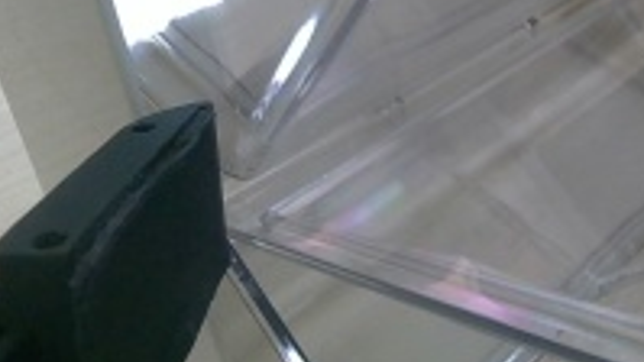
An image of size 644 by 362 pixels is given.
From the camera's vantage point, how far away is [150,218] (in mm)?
80

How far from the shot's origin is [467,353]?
237 millimetres

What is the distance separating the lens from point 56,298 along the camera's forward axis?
0.224 ft

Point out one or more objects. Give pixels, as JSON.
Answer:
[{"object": "clear drawer", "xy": [574, 195]}]

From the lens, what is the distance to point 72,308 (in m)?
0.068

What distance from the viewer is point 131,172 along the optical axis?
8.0 cm

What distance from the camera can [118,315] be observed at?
75 millimetres

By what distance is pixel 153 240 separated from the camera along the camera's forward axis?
8.1cm

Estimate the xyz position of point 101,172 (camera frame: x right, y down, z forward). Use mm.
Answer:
(-24, -1, 81)

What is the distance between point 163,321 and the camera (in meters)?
0.085
